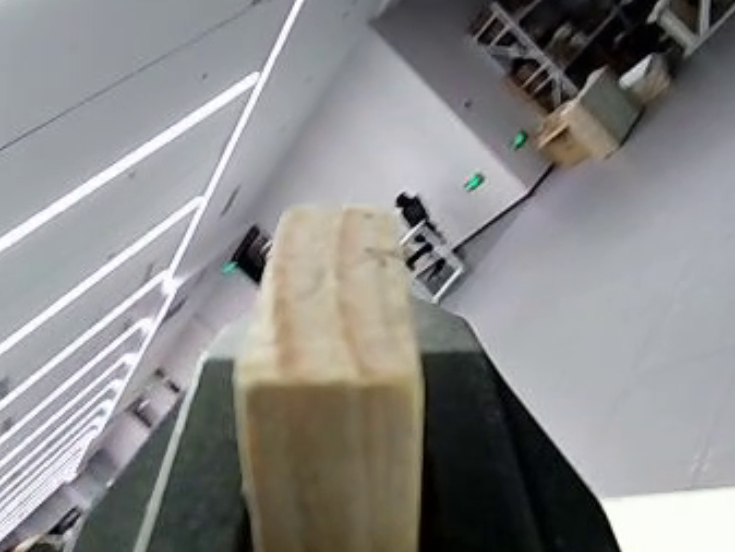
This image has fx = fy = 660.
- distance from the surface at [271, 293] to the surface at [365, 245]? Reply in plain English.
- Around 1.4 cm.
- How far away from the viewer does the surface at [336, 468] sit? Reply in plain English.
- Depth: 6.0 cm.
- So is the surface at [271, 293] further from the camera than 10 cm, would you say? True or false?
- false
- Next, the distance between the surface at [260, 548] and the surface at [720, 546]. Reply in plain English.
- Straight line: 55.7 cm.
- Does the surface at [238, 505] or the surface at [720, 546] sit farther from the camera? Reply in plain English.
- The surface at [720, 546] is the farther one.
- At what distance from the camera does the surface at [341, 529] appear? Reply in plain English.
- About 6.1 cm.
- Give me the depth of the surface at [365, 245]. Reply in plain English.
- About 7.8 cm from the camera.
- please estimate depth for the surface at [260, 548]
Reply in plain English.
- 6.2 cm from the camera.
